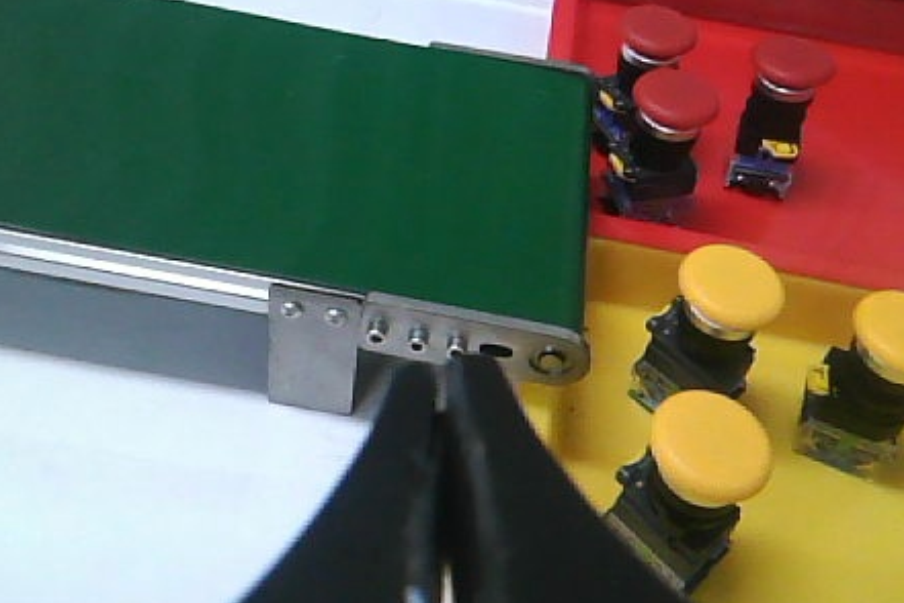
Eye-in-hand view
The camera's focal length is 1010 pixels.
Query: how wide is the yellow button at <708, 444>, more than 10 mm?
Result: yes
Query: what is distance of the yellow button at <708, 444> to the camera
Measure in mm.
Result: 310 mm
